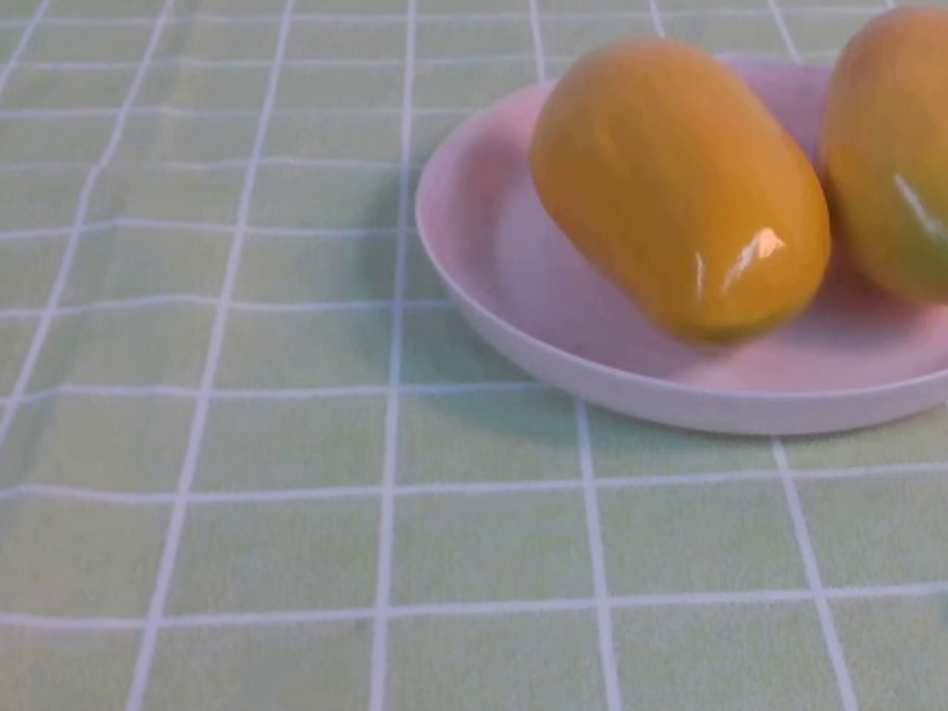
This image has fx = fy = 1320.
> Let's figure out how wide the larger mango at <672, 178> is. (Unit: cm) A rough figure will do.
About 6 cm.
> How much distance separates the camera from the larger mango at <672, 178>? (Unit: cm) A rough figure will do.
About 33 cm.
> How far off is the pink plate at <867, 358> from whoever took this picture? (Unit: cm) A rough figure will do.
About 35 cm.
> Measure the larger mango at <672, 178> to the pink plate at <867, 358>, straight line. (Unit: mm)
About 73 mm.
